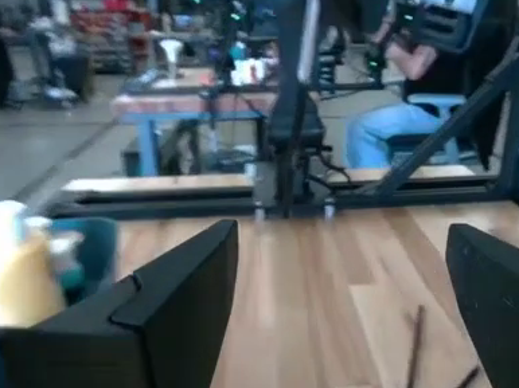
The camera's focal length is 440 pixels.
Question: up or down in the image to move the gripper away from the yellow bottle?
Answer: up

Question: gripper right or left of the yellow bottle?
Answer: right

Question: Moving the gripper 300 mm ahead, are its fingertips carried past the yellow bottle? Write 1 for yes and 0 for no.
Answer: 1

